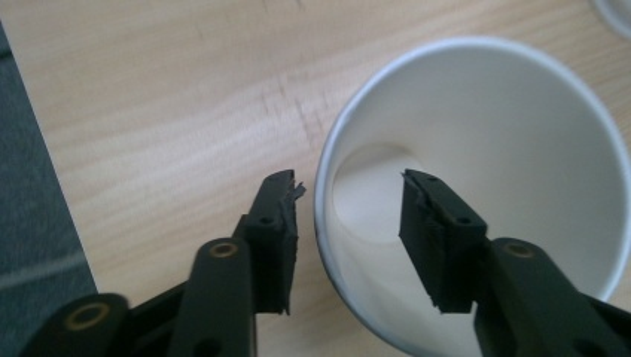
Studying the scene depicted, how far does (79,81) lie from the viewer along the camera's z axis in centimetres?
18.9

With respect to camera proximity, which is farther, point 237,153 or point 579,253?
point 237,153

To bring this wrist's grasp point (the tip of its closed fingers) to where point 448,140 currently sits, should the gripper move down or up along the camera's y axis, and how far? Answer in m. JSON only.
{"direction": "up", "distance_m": 0.028}

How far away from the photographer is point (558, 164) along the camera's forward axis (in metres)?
0.121

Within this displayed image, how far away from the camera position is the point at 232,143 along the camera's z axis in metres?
0.194

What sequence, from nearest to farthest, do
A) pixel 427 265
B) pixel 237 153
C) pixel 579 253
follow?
pixel 427 265
pixel 579 253
pixel 237 153

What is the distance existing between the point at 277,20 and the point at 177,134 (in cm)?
9.2

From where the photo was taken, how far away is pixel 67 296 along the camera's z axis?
861 millimetres

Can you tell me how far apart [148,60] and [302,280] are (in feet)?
0.530

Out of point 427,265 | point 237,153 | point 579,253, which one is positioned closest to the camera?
point 427,265

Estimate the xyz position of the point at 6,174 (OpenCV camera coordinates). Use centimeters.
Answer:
(-81.6, -1.1, 84.7)

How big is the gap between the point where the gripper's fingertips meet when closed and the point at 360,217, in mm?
87

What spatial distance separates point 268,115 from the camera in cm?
19.5

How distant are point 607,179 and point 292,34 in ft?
0.554

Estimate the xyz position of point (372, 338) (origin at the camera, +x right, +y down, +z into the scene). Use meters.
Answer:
(0.035, 0.098, 0.198)

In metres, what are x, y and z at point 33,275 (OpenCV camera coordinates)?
(-0.752, 0.259, 0.854)

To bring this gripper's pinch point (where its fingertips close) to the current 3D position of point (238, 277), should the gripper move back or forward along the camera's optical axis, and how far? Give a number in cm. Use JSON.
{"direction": "back", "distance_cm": 5.2}

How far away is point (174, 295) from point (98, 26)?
0.645ft

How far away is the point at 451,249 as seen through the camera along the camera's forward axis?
74 mm

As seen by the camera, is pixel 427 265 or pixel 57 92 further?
pixel 57 92

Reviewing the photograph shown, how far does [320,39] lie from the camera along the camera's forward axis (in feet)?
0.652

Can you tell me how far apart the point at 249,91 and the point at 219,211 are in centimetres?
7.5

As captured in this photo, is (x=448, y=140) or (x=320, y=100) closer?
(x=448, y=140)

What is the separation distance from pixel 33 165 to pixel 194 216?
94.9cm

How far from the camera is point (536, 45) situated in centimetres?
20.7

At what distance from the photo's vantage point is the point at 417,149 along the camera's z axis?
19.3 centimetres

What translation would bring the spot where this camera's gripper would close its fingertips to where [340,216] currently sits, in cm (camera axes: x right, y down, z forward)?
(0.5, 1.5, 8.3)
